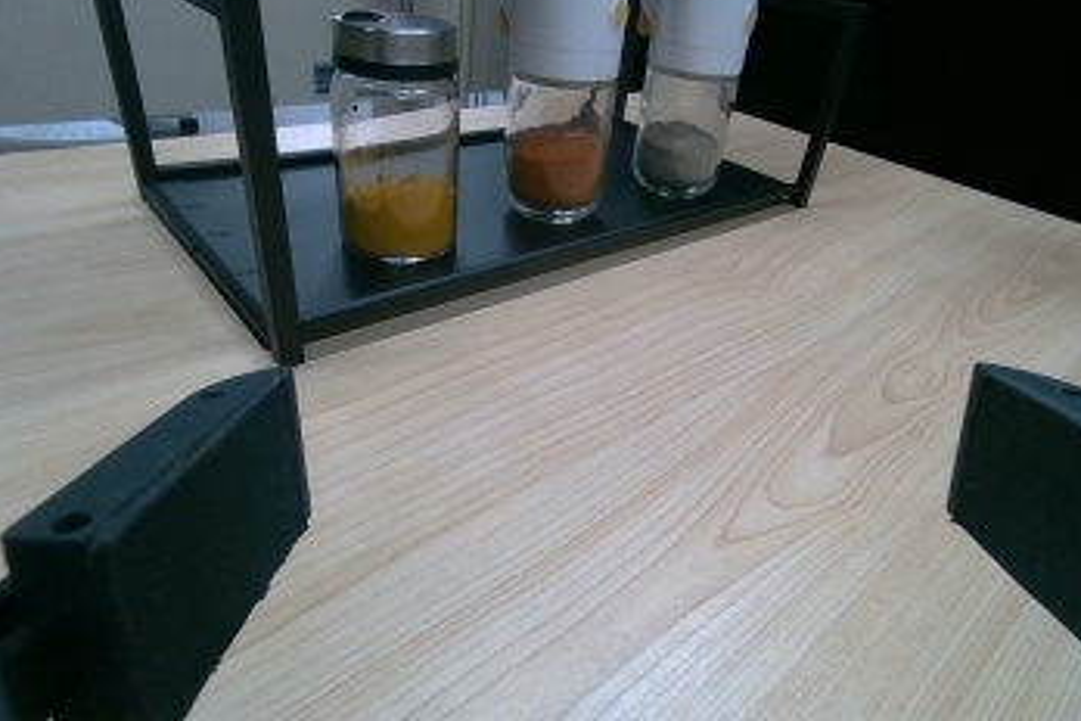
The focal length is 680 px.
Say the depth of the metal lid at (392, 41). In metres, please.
Somewhere near 0.316 metres.
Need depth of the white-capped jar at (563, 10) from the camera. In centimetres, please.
38.3 centimetres.
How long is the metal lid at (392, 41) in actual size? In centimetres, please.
5.8 centimetres.
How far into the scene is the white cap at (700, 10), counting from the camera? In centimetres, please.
Roughly 43.1 centimetres from the viewpoint.
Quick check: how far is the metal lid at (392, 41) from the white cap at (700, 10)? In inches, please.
Close to 8.5 inches.
